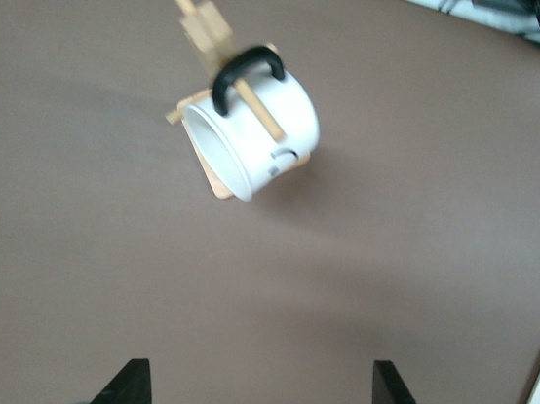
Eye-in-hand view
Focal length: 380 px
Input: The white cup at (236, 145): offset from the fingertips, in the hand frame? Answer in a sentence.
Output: I'd say 1.1 in to the left, 4.8 in up and 5.6 in forward.
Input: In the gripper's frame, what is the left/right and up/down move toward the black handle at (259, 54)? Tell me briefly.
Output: Jog 0.4 in to the left and 7.3 in up.
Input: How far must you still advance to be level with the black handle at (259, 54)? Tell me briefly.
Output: About 5.0 in along the axis.
